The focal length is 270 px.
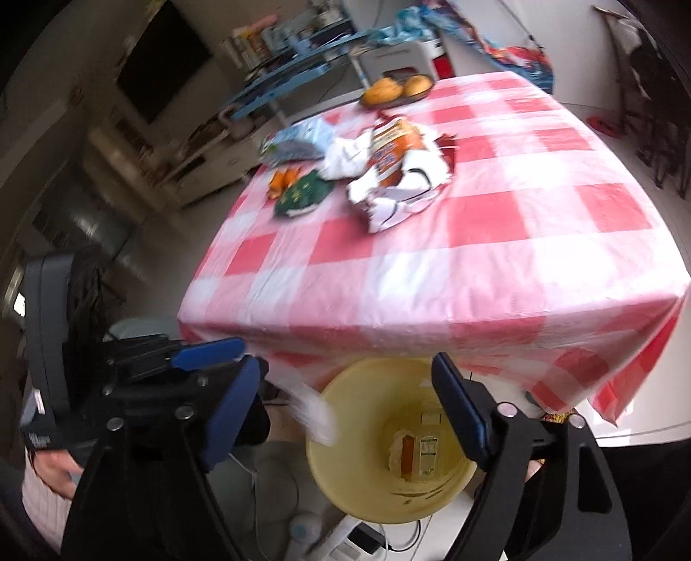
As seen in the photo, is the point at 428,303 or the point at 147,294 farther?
the point at 147,294

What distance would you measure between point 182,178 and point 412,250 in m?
2.380

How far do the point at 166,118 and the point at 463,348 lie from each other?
2.795 m

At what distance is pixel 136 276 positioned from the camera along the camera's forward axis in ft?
6.762

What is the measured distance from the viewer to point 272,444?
57.9cm

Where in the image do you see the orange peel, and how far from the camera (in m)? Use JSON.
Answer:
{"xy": [406, 458], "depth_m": 0.411}

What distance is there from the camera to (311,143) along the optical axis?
297 millimetres

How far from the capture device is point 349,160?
0.741 feet

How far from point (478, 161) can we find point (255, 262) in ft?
0.801

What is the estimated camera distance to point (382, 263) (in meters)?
0.189

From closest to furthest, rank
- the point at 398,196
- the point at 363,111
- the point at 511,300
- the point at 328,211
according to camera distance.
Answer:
the point at 511,300, the point at 398,196, the point at 328,211, the point at 363,111

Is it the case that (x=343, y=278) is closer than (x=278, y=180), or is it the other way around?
(x=343, y=278)

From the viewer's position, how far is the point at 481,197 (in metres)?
0.183

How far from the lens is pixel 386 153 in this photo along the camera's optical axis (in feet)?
0.685

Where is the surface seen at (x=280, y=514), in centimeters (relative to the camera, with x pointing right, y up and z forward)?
(-15.5, -54.3, 45.7)

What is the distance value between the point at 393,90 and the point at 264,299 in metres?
0.390

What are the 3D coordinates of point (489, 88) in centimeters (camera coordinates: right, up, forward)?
(23.4, 32.9, 29.1)

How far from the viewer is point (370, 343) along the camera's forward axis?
0.163 m

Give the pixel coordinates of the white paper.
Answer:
(315, 414)
